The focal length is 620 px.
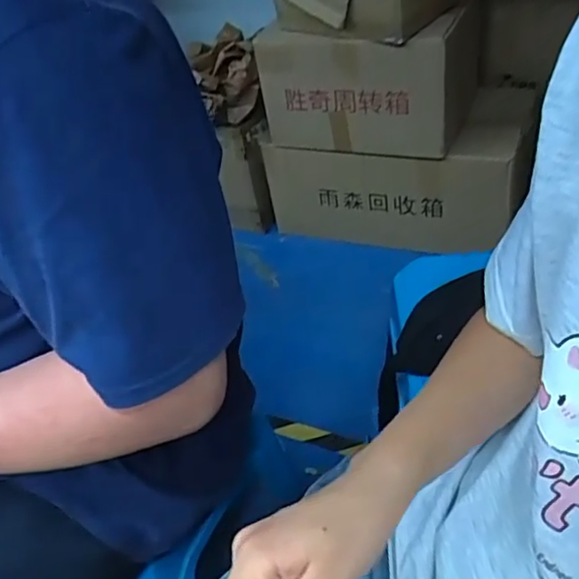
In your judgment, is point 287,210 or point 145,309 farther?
point 287,210

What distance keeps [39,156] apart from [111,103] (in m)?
0.051

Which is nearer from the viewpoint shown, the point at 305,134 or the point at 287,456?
the point at 287,456

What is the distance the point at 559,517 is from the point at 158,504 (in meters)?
0.363

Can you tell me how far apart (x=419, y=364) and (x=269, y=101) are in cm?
95.7

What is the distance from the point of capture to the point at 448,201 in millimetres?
1558

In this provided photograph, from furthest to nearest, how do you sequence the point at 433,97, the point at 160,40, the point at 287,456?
the point at 433,97
the point at 287,456
the point at 160,40

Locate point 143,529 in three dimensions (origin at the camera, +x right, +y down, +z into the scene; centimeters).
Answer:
(-13.5, 22.2, 57.3)

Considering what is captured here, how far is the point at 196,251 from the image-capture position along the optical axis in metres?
0.449

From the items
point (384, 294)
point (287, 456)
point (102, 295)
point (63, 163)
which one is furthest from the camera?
point (384, 294)

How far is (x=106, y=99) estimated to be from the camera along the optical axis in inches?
13.99

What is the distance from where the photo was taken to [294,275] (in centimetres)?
162.8

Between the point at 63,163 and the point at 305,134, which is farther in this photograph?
the point at 305,134

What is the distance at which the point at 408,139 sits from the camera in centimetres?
146.5

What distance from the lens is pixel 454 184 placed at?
1.530m

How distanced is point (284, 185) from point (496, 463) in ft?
4.216

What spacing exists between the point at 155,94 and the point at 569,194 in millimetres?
261

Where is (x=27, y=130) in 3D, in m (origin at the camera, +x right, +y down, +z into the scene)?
(-0.145, -0.088, 0.342)

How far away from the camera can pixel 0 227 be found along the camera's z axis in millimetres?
362

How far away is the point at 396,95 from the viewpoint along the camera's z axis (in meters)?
1.414

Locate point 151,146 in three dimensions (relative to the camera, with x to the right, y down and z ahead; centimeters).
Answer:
(-9.0, -9.3, 40.3)

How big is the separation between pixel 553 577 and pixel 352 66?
1.262 metres

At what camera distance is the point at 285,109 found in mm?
1549
